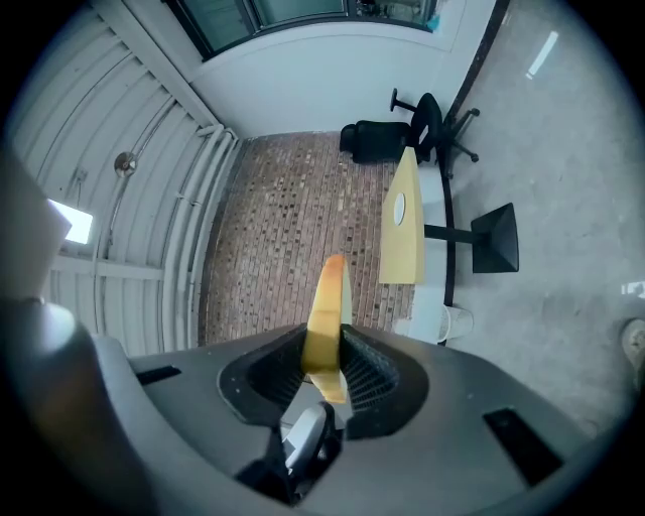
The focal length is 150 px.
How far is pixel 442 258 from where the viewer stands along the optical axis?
118.2 centimetres

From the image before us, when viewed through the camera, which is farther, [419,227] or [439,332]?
[439,332]

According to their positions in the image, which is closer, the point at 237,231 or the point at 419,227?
the point at 419,227

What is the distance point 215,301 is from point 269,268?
0.826 metres

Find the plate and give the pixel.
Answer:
(400,209)

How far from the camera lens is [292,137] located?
1663 millimetres

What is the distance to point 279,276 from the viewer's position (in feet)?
4.677

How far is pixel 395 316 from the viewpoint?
4.011 feet

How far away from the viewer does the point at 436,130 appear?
0.787m

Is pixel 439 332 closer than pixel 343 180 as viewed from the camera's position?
Yes

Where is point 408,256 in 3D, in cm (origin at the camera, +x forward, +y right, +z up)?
(55.9, 33.6, -0.8)

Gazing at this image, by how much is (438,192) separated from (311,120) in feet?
5.404

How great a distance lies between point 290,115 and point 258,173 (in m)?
0.814

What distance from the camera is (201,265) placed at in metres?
1.574

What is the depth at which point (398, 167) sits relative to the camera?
73.8 centimetres

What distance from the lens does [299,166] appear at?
1575mm

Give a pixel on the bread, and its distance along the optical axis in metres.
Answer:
(325, 311), 0.109 metres

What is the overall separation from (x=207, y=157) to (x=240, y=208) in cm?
71.3

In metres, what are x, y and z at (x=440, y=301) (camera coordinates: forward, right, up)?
(1.137, 1.046, -0.423)
